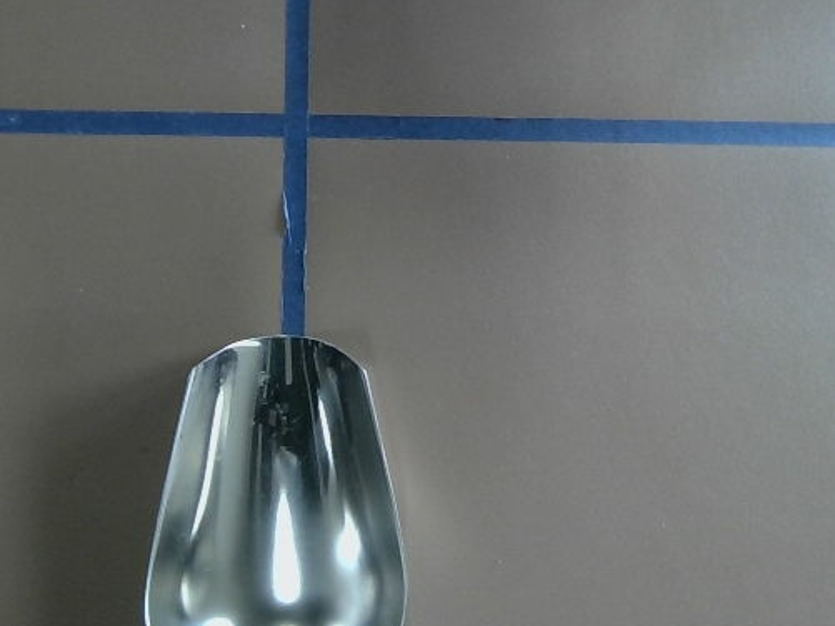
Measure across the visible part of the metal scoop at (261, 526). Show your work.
Real size ≈ 9.3 cm
Edges: (157, 526), (397, 526)
Size in the image = 397 − 157 = 240 px
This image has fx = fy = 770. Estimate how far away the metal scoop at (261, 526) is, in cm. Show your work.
Distance from the camera = focal length × real size ÷ size in the image = 770 × 9.3 ÷ 240 = 29.8 cm
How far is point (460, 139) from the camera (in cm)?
32.9
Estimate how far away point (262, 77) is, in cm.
32.6
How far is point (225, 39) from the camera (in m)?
0.325
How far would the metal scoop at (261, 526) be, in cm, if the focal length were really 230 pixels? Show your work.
Distance from the camera = focal length × real size ÷ size in the image = 230 × 9.3 ÷ 240 = 8.9 cm
